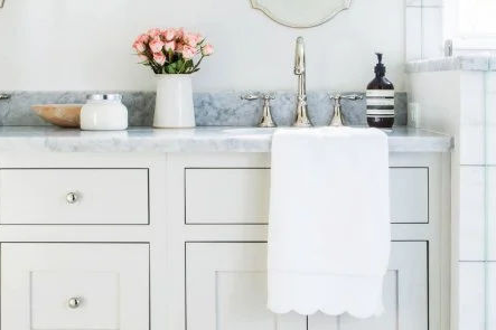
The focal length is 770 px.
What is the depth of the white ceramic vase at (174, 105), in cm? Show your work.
Edge pixels: (173, 74), (173, 129)
Real size ≈ 15.5 cm
Apparent size = 129 − 74 = 55 px
Depth = focal length × real size ÷ apparent size = 770 × 15.5 ÷ 55 = 217.0 cm
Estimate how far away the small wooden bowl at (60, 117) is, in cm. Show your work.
Edge pixels: (32, 108), (81, 108)
Real size ≈ 13.7 cm
Apparent size = 81 − 32 = 49 px
Depth = focal length × real size ÷ apparent size = 770 × 13.7 ÷ 49 = 215.3 cm
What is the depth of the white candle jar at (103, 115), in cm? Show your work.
Edge pixels: (79, 114), (128, 114)
Real size ≈ 12.9 cm
Apparent size = 128 − 79 = 49 px
Depth = focal length × real size ÷ apparent size = 770 × 12.9 ÷ 49 = 202.7 cm
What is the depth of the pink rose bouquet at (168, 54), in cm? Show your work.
Edge pixels: (132, 48), (212, 48)
Real size ≈ 22.6 cm
Apparent size = 212 − 132 = 80 px
Depth = focal length × real size ÷ apparent size = 770 × 22.6 ÷ 80 = 217.5 cm
